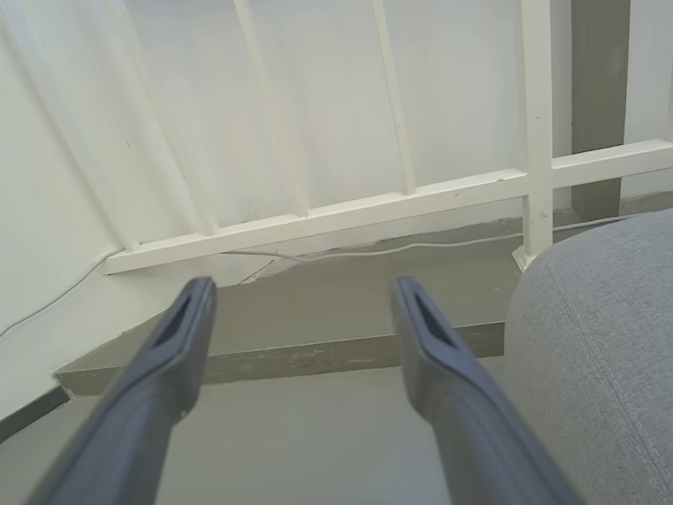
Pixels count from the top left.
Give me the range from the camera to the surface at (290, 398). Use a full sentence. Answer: The surface at (290, 398) has a depth from the camera of 75.1 centimeters.
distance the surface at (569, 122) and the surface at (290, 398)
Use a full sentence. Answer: The Euclidean distance from the surface at (569, 122) to the surface at (290, 398) measures 75.8 centimeters.
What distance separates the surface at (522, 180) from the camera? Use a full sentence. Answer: By my estimate, the surface at (522, 180) is 71.4 centimeters from the camera.
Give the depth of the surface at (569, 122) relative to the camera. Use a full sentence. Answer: From where the picture was taken, the surface at (569, 122) is about 90.4 centimeters away.
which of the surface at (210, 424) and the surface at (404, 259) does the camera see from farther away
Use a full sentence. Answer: Of the surface at (210, 424) and the surface at (404, 259), the one farther from the camera is the surface at (404, 259).
